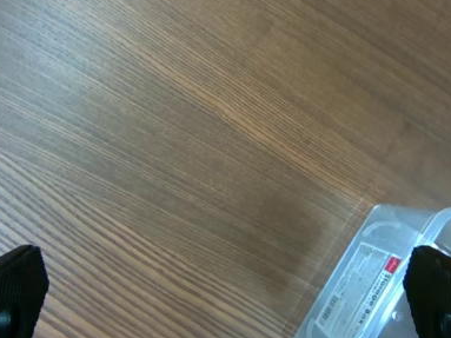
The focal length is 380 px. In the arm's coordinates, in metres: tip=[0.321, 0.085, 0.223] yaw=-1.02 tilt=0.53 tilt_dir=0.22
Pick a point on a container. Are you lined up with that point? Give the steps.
Container: pixel (360, 306)
Spot straight below the gripper: (176, 181)
Error right in the image ≈ 0.129 m
Error up in the image ≈ -0.085 m
Image right, in the arm's axes = (cos(yaw), sin(yaw)) = (cos(-1.02), sin(-1.02)) = (0.523, -0.852)
Image up, in the arm's axes = (-sin(yaw), cos(yaw)) = (0.852, 0.523)
Move = error right · image right + error up · image up = 0.129 · (0.523, -0.852) + (-0.085) · (0.852, 0.523) = (-0.005, -0.154) m
Goal = tip + move = (0.321, 0.085) + (-0.005, -0.154) = (0.316, -0.069) m
Distance to move = √((-0.005)² + (-0.154)²) = 0.154 m
Lined up (within 0.02 m)? 0.154 ≥ 0.02, so no
